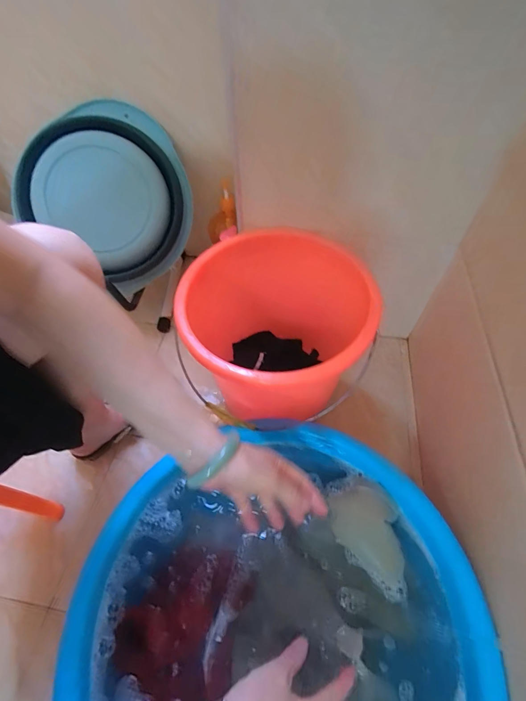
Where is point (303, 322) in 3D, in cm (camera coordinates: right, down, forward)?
(8.5, -6.0, 69.8)

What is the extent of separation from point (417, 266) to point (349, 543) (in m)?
0.529

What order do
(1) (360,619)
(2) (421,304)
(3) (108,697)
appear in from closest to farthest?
(3) (108,697) → (1) (360,619) → (2) (421,304)

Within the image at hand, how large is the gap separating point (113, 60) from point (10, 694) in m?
1.106

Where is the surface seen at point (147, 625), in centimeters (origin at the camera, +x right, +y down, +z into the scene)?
(-14.3, 34.3, 41.1)

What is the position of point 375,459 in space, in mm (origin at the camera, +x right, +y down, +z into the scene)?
(172, 167, 506)

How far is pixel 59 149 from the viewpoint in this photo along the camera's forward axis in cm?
67.1

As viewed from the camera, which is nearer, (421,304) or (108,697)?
(108,697)

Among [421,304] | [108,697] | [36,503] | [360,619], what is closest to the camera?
[108,697]

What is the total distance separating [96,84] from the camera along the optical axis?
703 millimetres

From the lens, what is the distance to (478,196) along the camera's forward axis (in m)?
0.488

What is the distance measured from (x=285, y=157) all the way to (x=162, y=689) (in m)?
0.763

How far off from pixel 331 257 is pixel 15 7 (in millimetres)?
774

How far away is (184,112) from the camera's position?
698mm

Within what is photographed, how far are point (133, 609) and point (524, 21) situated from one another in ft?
2.124

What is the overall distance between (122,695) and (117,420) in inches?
15.25

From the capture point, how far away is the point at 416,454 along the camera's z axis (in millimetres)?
653

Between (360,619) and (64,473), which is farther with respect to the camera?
(64,473)

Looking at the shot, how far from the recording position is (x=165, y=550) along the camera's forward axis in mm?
458

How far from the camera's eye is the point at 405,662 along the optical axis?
399 millimetres

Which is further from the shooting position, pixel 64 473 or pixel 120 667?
pixel 64 473

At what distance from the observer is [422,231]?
1.968 ft

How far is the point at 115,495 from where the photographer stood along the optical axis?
642mm
